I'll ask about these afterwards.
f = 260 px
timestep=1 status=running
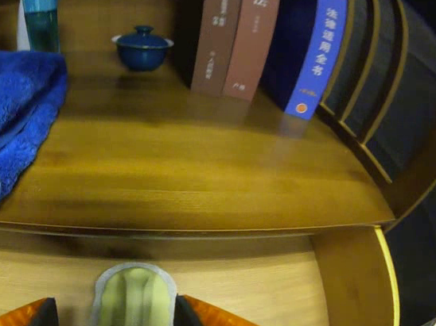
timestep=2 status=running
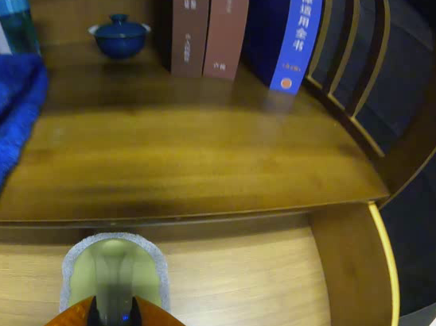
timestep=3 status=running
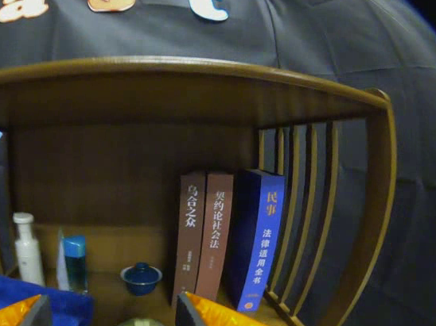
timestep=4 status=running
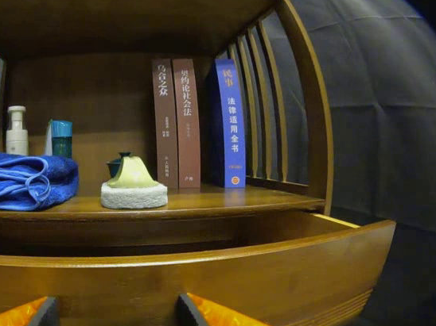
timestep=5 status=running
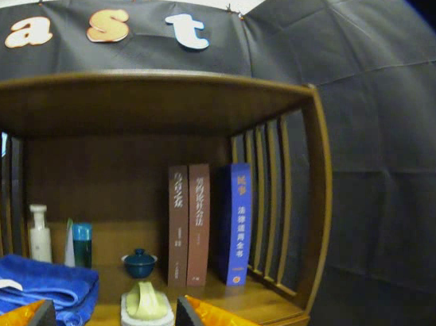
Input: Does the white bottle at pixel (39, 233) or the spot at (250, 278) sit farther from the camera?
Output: the spot at (250, 278)
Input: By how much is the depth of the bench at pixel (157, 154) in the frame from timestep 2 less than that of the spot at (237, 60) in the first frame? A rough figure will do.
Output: 3 inches
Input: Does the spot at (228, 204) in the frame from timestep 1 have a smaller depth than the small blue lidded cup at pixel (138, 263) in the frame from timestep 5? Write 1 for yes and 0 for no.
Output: 1
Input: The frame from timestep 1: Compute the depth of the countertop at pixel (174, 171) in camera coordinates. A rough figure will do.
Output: 7 inches
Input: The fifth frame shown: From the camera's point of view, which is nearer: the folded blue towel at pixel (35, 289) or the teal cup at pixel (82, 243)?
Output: the folded blue towel
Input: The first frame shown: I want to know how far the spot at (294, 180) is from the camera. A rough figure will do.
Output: 8 inches
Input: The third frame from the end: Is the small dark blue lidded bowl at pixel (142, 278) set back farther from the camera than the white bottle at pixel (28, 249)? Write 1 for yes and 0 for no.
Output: 1
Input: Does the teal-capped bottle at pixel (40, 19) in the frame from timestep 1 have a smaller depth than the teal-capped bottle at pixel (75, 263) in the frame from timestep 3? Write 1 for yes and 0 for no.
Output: 1
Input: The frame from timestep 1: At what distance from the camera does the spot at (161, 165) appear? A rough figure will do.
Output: 7 inches
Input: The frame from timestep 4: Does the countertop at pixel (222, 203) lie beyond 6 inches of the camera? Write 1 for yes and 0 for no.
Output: 1
